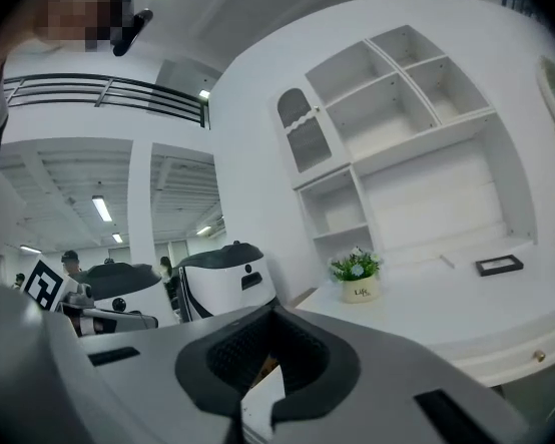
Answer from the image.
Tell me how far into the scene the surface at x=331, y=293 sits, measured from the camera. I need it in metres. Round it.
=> Around 0.57 metres.
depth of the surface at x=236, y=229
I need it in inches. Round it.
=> Roughly 60 inches from the viewpoint.
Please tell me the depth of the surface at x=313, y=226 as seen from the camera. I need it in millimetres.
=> Approximately 741 millimetres.
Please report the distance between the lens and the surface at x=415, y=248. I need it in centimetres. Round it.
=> It's about 59 centimetres away.
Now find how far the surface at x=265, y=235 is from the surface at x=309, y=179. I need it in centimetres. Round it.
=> Around 68 centimetres, point to point.
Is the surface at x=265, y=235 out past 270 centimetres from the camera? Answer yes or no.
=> no
